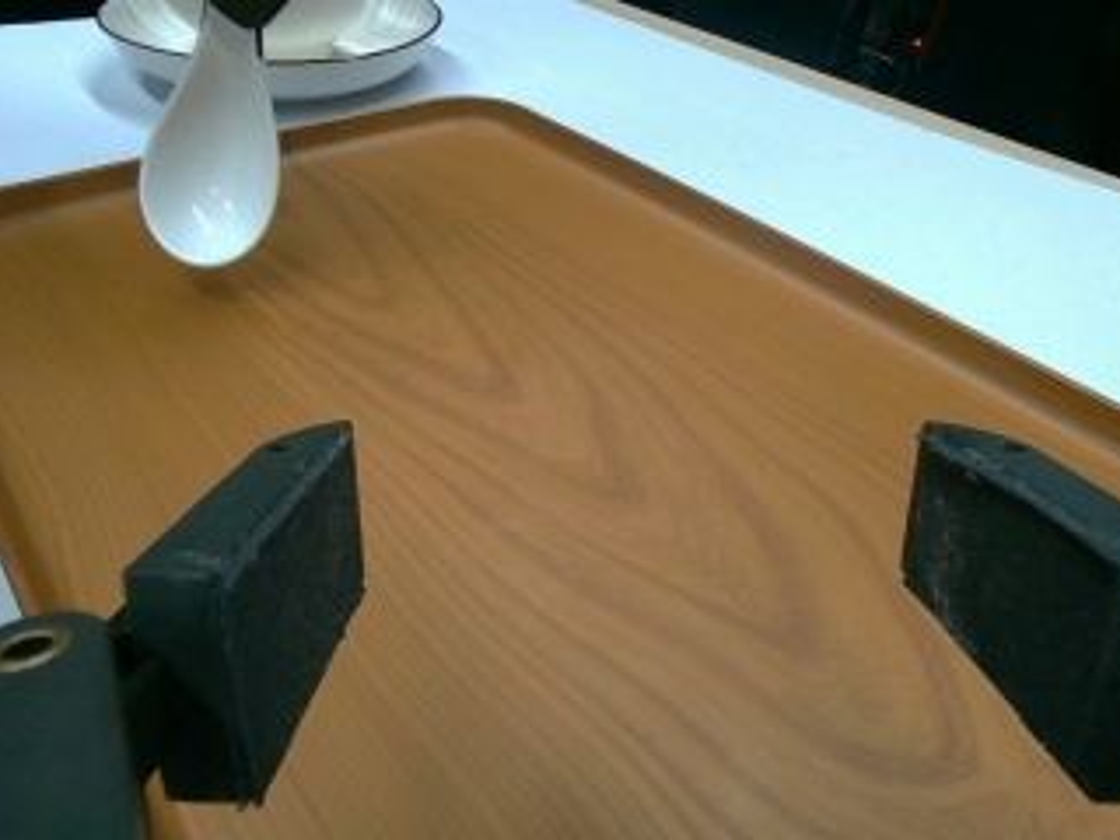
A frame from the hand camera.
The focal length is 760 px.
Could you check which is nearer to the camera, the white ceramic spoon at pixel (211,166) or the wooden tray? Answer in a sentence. The wooden tray is nearer.
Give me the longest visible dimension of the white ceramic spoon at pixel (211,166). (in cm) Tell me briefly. around 6.8 centimeters
